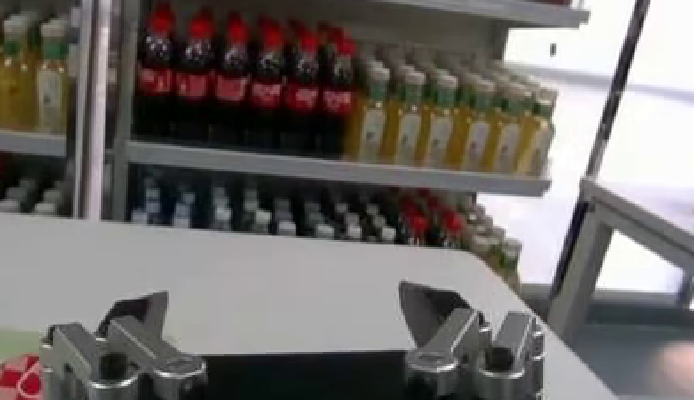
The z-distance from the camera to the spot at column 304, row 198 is 1398 mm.
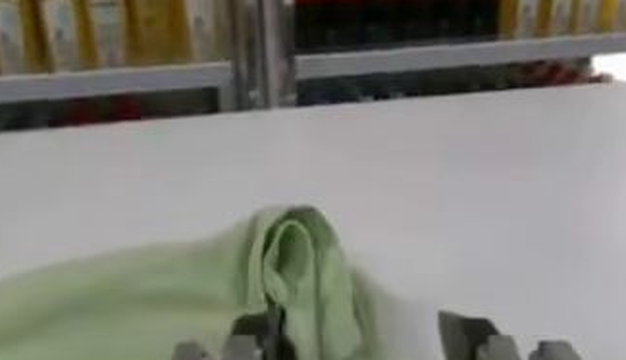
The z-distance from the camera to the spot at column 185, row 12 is 1040 mm.
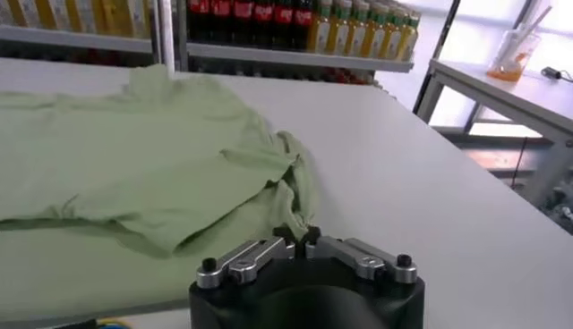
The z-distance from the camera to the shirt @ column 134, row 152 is 318 mm.
